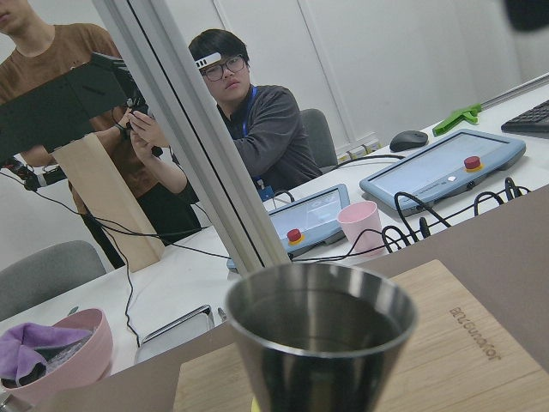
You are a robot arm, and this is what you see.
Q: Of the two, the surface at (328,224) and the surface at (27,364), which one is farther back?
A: Probably the surface at (328,224).
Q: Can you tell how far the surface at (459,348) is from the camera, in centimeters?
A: 34.0 cm, roughly.
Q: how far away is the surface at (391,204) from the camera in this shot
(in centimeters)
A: About 80.8 cm.
